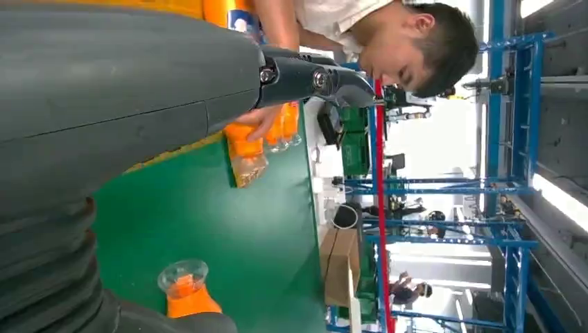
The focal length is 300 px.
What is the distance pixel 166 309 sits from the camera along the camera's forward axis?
398mm

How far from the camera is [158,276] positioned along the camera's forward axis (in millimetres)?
386
